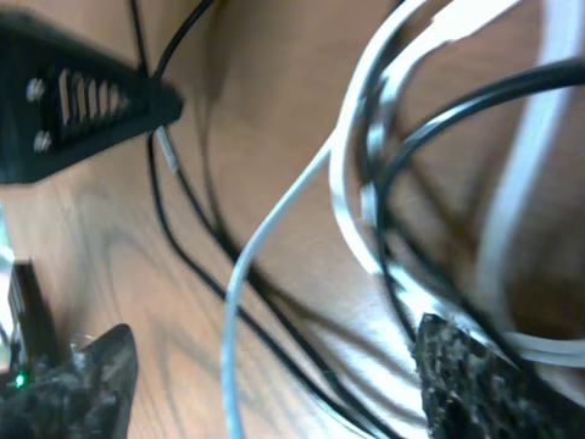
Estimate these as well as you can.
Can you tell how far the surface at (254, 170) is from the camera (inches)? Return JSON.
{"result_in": 7}
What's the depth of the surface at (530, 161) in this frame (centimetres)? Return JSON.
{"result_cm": 10}
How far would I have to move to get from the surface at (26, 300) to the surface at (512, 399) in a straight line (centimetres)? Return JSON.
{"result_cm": 52}
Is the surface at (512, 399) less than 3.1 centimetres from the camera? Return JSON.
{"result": false}
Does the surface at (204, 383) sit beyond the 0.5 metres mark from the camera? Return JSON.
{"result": false}
